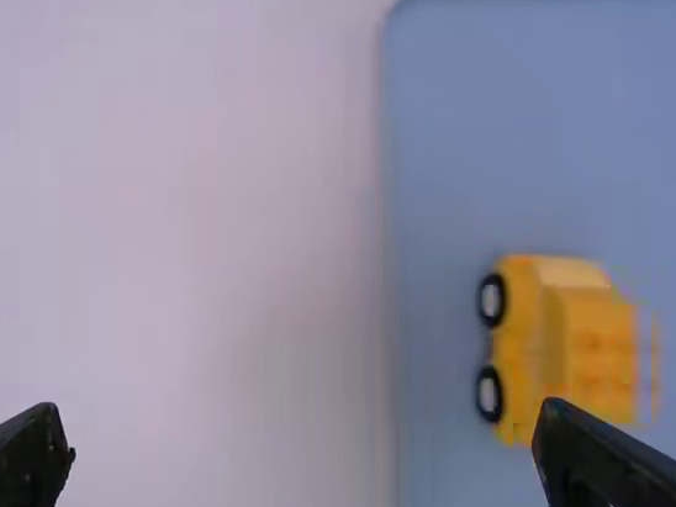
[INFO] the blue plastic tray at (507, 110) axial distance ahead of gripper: 21 centimetres
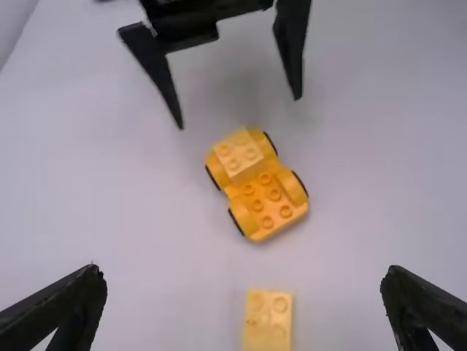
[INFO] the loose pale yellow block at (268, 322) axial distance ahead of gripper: 6 centimetres
